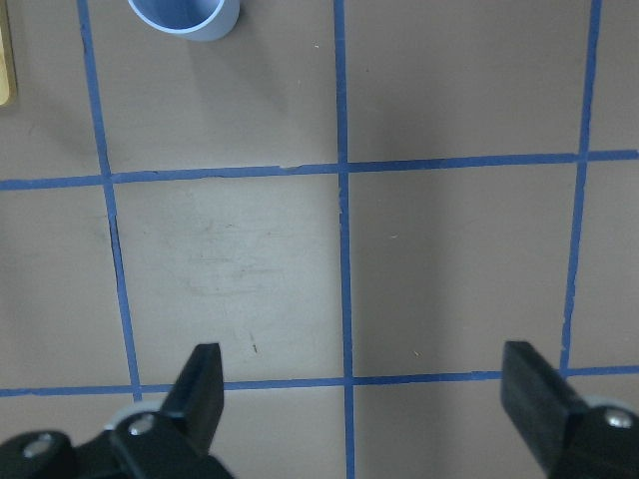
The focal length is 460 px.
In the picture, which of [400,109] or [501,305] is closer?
[400,109]

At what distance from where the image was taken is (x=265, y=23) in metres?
0.455

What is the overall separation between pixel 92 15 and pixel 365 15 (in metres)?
0.269

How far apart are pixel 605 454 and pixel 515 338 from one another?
1.480ft

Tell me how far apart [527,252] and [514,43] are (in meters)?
0.214

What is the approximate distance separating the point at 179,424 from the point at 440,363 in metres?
0.453

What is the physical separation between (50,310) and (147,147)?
212mm

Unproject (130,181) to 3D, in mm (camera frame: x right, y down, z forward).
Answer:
(-199, -63, 481)

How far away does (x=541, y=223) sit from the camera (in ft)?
1.600

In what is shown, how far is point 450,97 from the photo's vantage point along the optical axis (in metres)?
0.467

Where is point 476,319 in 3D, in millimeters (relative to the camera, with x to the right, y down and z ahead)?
(169, 86, 505)

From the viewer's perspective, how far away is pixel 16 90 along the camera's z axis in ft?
1.523

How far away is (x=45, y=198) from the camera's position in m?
0.484

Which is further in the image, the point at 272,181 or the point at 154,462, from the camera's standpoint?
the point at 272,181

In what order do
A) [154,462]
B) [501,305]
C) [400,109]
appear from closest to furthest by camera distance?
[154,462], [400,109], [501,305]

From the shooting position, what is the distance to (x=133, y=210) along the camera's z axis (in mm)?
487

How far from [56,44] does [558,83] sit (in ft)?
1.651

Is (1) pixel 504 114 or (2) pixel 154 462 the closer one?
(2) pixel 154 462

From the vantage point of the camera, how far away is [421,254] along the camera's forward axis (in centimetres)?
49.4

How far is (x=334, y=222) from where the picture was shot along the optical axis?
1.603ft

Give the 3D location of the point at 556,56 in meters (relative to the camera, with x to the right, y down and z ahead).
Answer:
(0.234, -0.185, 0.461)

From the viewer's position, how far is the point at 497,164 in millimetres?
478

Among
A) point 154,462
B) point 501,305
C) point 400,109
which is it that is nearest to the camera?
point 154,462
